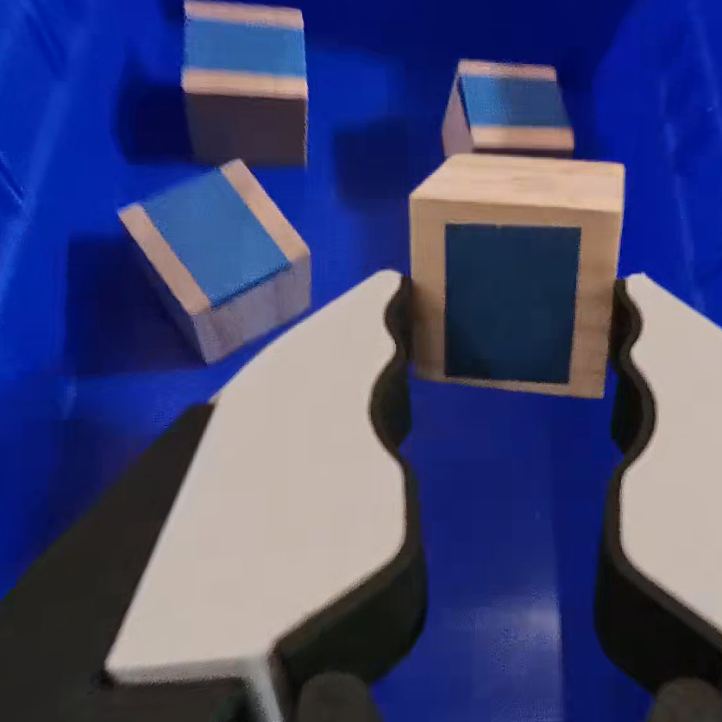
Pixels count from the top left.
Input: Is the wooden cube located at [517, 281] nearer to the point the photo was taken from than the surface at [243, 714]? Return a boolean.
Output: false
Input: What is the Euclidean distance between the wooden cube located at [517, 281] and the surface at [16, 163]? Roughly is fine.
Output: 14 cm
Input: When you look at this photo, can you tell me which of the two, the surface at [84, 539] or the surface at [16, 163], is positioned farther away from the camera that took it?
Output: the surface at [16, 163]
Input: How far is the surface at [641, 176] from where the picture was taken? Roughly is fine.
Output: 25 cm
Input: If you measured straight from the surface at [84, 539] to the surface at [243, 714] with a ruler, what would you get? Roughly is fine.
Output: 3 cm
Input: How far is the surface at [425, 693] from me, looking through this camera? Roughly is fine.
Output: 21 cm
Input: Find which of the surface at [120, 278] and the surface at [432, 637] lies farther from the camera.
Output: the surface at [120, 278]
